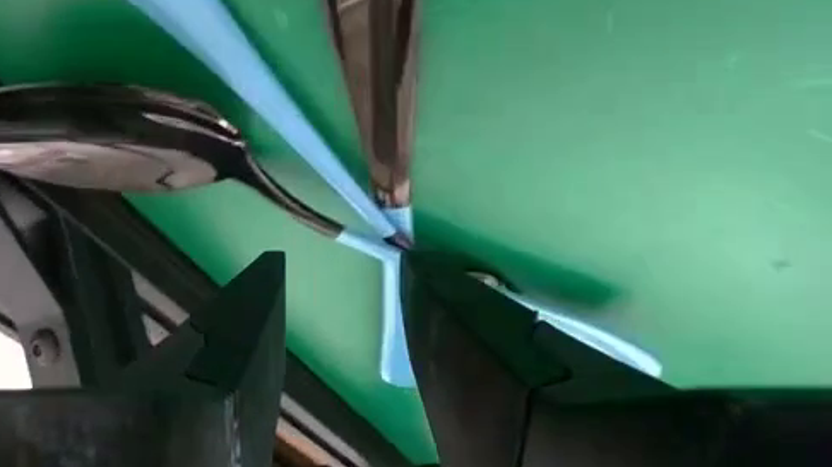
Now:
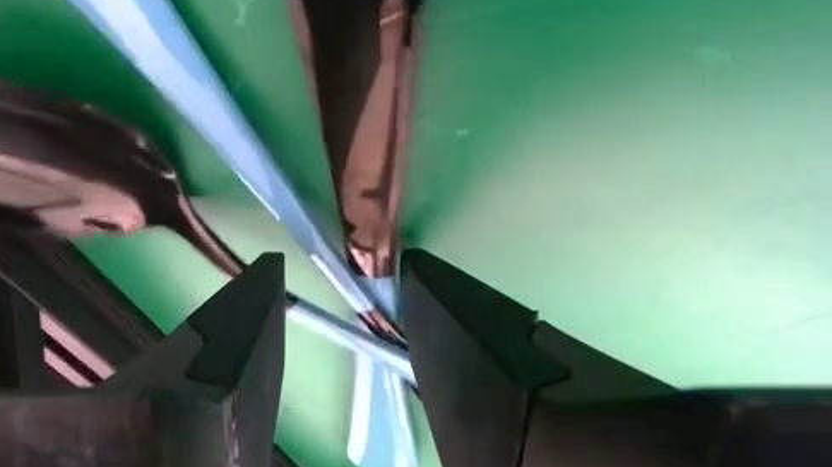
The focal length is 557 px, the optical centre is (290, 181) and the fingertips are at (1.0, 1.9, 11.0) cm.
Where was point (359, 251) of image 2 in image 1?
[382, 191]
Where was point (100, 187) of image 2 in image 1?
[186, 157]
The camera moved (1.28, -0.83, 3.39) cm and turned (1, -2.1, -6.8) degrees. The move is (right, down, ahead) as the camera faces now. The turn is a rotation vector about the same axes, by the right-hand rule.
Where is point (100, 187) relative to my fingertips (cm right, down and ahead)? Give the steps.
Match in image 1: (186, 157)
Lens distortion: small
Without the rotation = (186, 157) rotated by (-1, 2.1, 6.8) degrees = (210, 156)
Disparity in x = 210 - 100 = 110 px
Pixels from centre = 210 - 290 = -80 px
Depth = (focal length × move right - pixels from centre × move ahead) / disparity = (557 × 1.28 - (-80) × 3.39) / 110 = (712.96 - (-271.2)) / 110 = 984.16 / 110 = 8.9 cm
Right of the camera = (x - centre x) × depth / focal length = (100 - 290) × 8.9 / 557 = -3.0 cm
Down from the camera = (y - centre y) × depth / focal length = (187 - 181) × 8.9 / 557 = 0.1 cm
From the fingertips = (right, down, depth) - fingertips = (-3.0, 0.1, 8.9) - (1.0, 1.9, 11.0) = (-4.0, -1.8, -2.1) cm
Between the fingers? no
